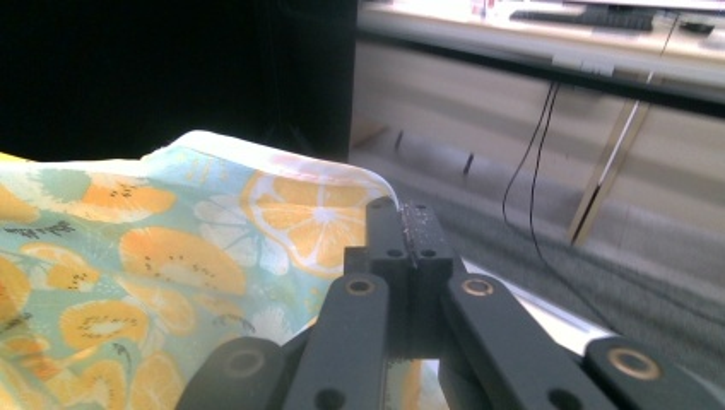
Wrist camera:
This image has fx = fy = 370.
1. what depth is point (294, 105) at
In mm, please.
1487 millimetres.
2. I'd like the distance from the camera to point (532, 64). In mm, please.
It's about 907 millimetres away.
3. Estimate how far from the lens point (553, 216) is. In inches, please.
Roughly 59.7 inches from the viewpoint.
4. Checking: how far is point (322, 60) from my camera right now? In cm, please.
I'd estimate 129.7 centimetres.
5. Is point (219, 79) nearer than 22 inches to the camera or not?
no
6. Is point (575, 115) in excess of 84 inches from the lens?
no
